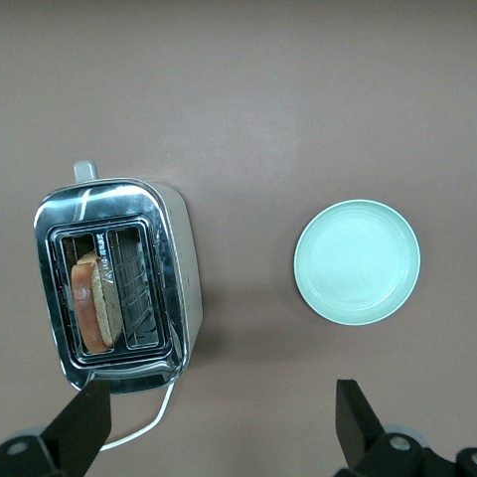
- Before I pick it up, is the pale mint-green plate near column 357, row 257 wider than 100 mm?
- Yes.
- How far apart are the toaster near column 131, row 221 and the pale mint-green plate near column 357, row 257 in real space, point to point? [millimetres]
- Approx. 359 mm.
- Is the pale mint-green plate near column 357, row 257 nearer to the camera than the toaster near column 131, row 221, or the other way round?
- The toaster.
